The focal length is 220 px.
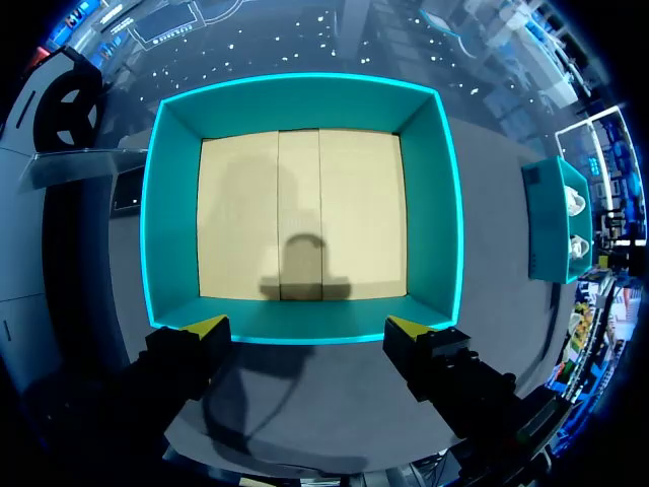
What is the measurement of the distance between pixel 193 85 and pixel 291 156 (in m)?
0.31

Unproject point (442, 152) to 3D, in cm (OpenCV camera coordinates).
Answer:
(15.4, -11.1, 21.5)

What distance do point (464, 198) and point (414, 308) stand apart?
25.0 centimetres

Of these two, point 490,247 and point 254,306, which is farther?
point 490,247

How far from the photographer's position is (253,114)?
0.26 meters

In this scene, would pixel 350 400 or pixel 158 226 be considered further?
pixel 350 400

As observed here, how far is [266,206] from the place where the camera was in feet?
1.07

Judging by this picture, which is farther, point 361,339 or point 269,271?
point 269,271

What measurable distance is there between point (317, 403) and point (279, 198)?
0.39 meters

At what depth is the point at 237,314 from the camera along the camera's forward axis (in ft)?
0.85

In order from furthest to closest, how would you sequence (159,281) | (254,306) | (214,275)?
(214,275)
(254,306)
(159,281)

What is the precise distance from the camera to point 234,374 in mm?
333

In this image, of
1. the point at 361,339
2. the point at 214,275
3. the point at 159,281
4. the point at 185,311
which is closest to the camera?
the point at 361,339

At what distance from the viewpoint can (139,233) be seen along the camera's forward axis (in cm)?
32.4

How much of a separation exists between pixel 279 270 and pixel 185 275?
0.15 metres

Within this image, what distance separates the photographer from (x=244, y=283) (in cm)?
32.9

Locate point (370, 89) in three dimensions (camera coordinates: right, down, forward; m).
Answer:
(0.067, -0.192, 0.214)

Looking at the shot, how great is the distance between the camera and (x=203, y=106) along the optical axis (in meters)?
0.22

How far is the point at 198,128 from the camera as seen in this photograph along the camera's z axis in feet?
0.90

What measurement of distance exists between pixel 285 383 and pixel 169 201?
0.36 m

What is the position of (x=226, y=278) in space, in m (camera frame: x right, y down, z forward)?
(-0.149, 0.059, 0.328)

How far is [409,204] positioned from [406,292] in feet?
0.49

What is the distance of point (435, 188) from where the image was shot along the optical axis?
24.4 centimetres
